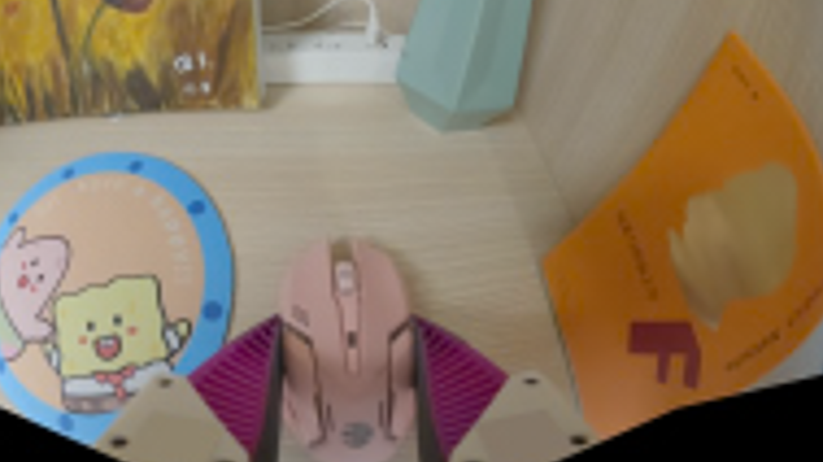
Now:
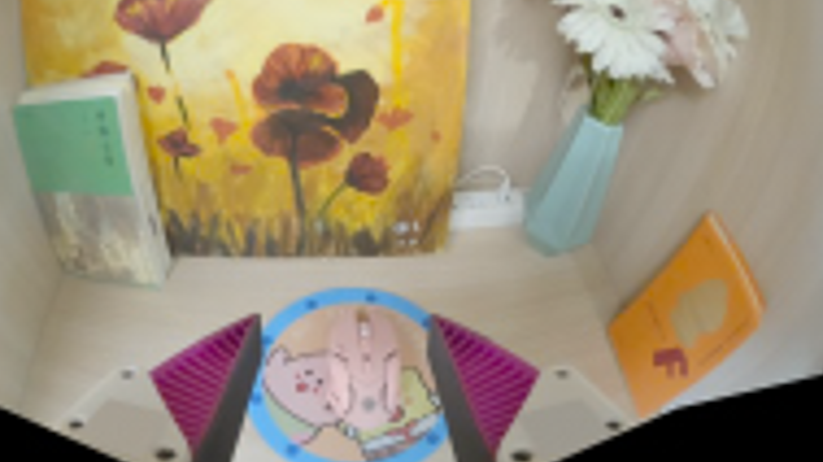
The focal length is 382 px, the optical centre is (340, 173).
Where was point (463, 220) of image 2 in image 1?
[305, 69]
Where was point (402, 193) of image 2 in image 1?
[174, 8]
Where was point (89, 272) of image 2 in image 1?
out of view
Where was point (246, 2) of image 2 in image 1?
out of view
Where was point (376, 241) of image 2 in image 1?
[155, 87]
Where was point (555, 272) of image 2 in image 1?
[451, 154]
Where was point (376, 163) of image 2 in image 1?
out of view
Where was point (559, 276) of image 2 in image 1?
[458, 161]
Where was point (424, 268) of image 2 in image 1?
[226, 129]
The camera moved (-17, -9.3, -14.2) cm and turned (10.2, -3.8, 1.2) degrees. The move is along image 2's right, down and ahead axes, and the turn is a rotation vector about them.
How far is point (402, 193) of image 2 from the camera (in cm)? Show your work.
Match in image 1: (174, 8)
Lens distortion: too large to triangulate
Depth by eye ≈ 40.2 cm
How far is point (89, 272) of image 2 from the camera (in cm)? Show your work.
Match in image 1: out of view, so can't triangulate
Depth by eye ≈ 40.1 cm
